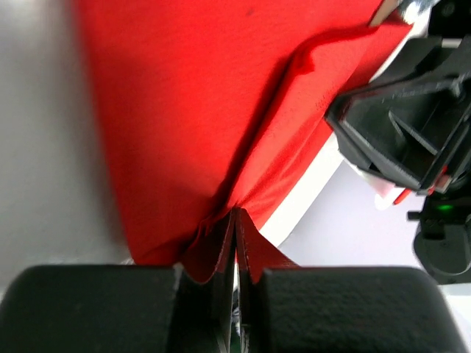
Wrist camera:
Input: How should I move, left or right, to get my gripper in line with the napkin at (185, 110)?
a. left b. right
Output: a
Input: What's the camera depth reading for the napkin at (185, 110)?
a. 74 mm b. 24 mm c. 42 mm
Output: a
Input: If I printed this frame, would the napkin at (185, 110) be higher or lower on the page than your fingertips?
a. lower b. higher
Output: b
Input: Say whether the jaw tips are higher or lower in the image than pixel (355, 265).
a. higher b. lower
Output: a
